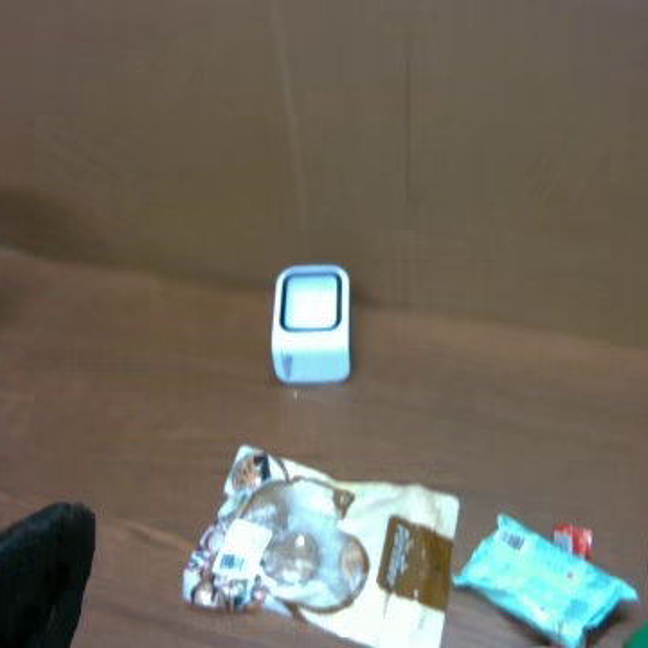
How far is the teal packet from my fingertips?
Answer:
17.5 inches.
